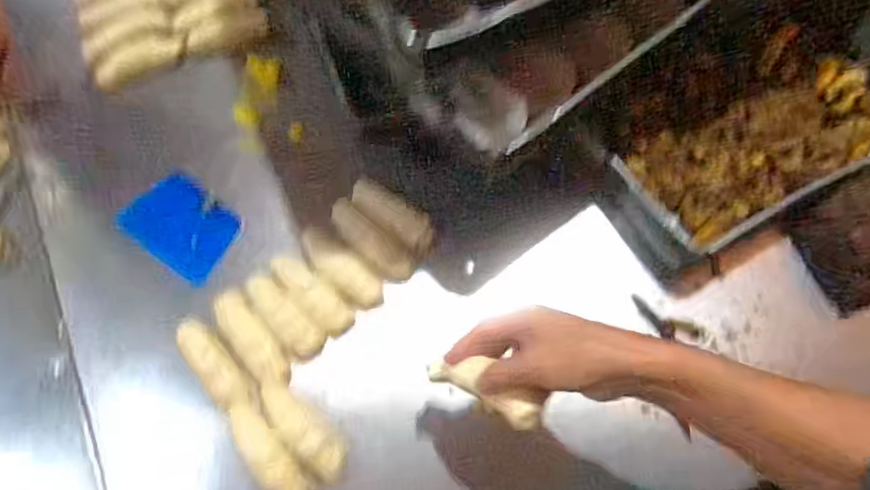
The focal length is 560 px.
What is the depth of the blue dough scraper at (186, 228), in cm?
63.5
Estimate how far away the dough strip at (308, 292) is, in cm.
58.3
